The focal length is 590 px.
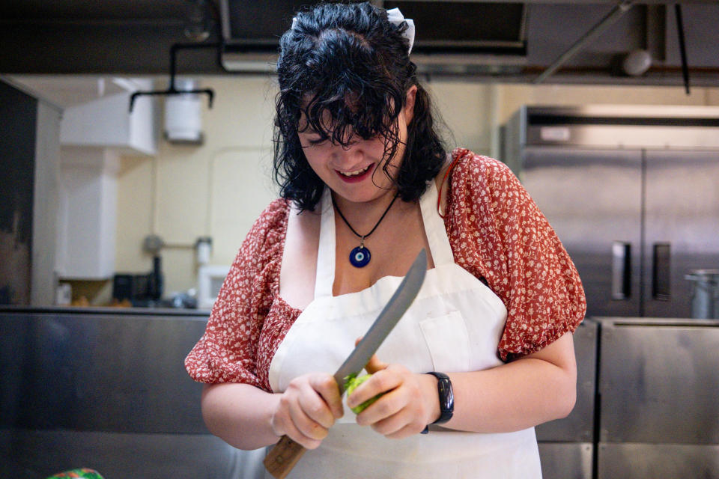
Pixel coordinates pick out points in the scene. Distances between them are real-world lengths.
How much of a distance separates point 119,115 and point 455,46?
8.43 ft

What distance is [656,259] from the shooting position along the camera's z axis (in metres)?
3.50

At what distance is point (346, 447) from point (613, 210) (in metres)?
3.04

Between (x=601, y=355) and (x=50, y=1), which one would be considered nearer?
(x=601, y=355)

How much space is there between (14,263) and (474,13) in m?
1.93

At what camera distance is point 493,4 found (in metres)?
2.21

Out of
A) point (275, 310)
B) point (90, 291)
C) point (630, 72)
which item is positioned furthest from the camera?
point (90, 291)

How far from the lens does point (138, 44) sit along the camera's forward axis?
8.59 feet

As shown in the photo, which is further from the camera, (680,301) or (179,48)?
(680,301)

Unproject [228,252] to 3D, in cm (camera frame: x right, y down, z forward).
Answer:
(-100, 10, 456)

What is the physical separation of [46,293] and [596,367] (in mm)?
1999

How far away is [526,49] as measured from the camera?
228 centimetres

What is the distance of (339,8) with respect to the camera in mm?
807

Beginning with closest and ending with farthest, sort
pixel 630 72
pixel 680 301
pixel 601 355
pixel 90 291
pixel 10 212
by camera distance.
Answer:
1. pixel 601 355
2. pixel 10 212
3. pixel 630 72
4. pixel 680 301
5. pixel 90 291

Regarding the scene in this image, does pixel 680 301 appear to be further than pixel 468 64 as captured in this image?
Yes

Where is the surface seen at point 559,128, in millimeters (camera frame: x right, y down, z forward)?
(1163, -648, 3467)

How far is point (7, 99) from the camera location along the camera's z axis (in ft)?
6.91

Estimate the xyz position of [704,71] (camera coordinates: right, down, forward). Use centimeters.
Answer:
(160, -78, 277)

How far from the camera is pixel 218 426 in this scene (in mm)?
848

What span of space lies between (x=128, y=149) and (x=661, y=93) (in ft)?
12.4

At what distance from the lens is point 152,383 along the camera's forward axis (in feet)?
4.90

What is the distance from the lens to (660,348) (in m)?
1.46

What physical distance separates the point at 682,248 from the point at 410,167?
3.19 m
